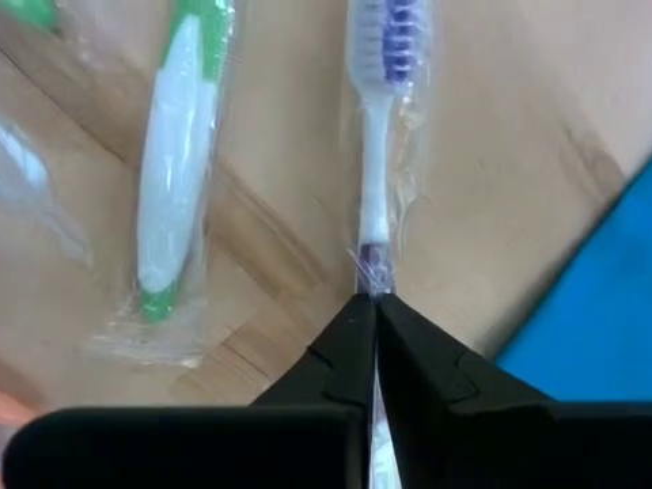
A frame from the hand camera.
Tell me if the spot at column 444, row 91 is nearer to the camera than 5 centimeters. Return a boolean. false
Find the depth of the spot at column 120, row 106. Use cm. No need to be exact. about 10 centimeters
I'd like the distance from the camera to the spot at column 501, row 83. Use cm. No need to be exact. about 10 centimeters
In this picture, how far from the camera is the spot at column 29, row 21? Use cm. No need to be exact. about 9 centimeters
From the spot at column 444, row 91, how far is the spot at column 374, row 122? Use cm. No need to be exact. about 2 centimeters
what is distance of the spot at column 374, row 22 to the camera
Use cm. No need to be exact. about 10 centimeters
